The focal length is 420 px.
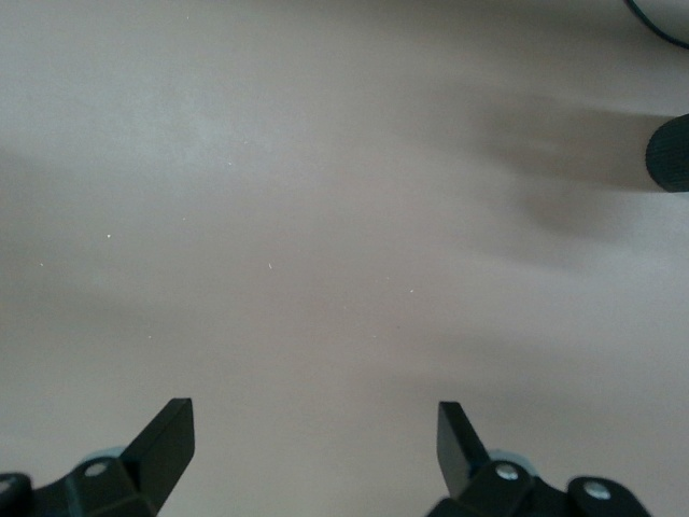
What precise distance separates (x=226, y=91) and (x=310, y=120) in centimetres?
11.5

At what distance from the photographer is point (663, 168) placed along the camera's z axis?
1.658 feet

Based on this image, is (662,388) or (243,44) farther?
(662,388)

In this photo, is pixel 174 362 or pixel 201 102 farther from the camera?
pixel 174 362

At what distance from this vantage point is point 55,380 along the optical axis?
1.914 ft

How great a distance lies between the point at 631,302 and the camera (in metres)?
0.557

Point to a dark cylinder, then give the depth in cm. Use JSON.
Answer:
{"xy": [670, 150], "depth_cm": 48.8}

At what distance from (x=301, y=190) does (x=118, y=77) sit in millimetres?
280

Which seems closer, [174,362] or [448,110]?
[448,110]

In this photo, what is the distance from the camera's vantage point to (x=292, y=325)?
0.569 metres

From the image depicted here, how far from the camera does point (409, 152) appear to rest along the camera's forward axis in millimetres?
542

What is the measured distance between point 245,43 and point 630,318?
0.626m

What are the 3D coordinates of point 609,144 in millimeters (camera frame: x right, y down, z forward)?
(341, -150, 536)

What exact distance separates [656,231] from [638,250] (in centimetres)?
3.3

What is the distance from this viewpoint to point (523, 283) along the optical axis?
55.7cm

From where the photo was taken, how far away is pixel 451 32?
526 mm

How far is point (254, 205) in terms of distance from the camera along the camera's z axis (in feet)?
1.814

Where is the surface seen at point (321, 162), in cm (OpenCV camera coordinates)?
(-3.4, -12.8, 54.5)
